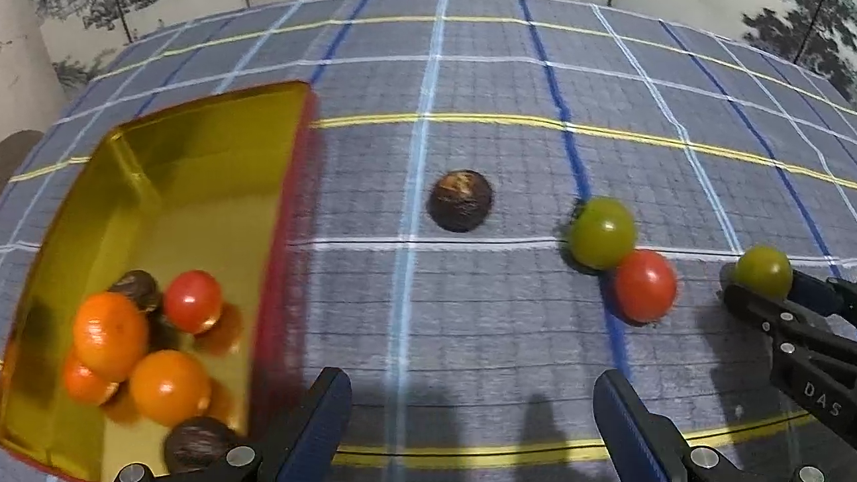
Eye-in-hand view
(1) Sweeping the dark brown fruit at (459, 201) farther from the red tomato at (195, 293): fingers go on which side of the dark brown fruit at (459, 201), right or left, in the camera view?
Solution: Left.
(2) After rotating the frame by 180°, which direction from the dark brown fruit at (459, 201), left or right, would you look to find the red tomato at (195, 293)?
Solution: Right.
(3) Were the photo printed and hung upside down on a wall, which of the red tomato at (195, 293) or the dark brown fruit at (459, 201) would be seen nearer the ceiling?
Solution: The red tomato.
